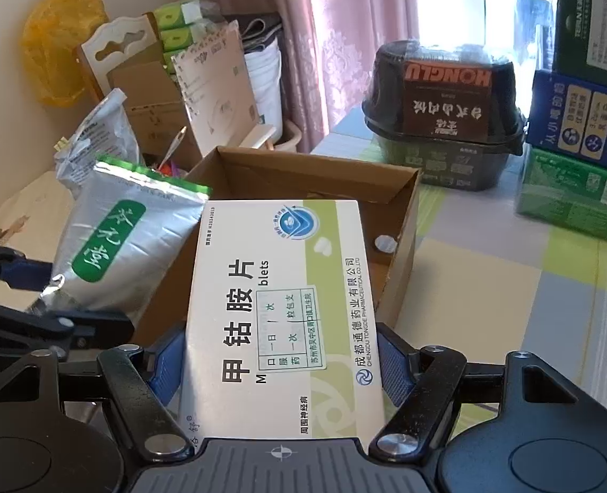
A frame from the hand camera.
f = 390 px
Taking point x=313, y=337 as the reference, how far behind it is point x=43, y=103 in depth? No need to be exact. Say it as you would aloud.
One hundred one centimetres.
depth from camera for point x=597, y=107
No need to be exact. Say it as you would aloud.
Thirty centimetres.
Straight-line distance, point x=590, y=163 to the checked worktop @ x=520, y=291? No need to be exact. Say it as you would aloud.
Sixteen centimetres.
